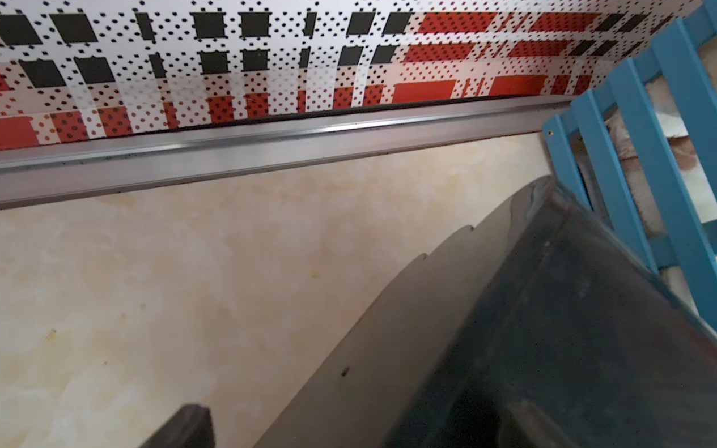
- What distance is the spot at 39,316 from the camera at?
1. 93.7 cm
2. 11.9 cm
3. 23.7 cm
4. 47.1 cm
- 3
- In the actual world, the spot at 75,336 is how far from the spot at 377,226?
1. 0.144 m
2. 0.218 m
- 2
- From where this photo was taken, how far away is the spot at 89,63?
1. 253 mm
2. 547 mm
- 1
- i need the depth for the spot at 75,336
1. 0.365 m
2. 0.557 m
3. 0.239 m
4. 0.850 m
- 3
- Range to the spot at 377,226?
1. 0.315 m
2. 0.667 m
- 1
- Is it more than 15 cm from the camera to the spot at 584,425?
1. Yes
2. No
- 2
